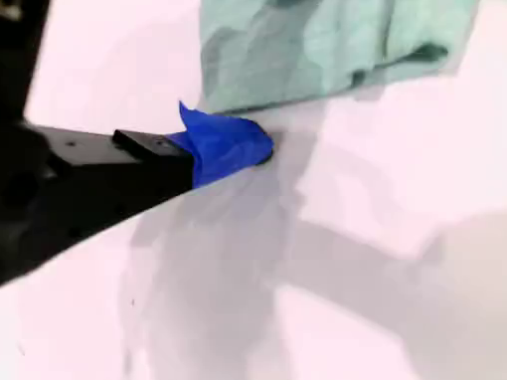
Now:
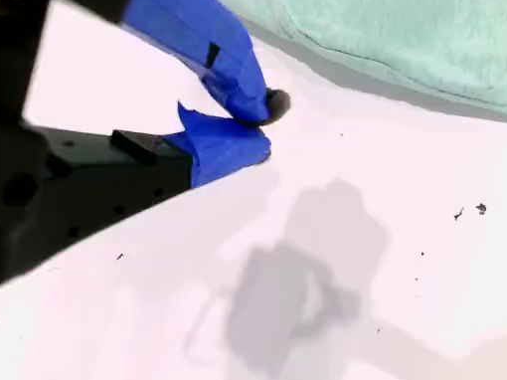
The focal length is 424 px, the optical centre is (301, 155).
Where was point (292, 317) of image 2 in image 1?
out of view
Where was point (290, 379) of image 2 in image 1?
out of view
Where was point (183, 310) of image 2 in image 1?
out of view
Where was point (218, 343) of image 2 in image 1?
out of view
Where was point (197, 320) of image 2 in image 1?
out of view
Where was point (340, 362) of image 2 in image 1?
out of view
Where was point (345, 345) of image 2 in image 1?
out of view
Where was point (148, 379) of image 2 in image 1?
out of view
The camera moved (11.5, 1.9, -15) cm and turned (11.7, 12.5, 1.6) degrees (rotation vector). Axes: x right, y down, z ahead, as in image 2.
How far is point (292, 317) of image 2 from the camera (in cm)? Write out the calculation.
In image 1: out of view, so can't triangulate
Depth: about 16.4 cm
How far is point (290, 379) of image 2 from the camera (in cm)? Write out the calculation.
In image 1: out of view, so can't triangulate
Depth: about 15.8 cm
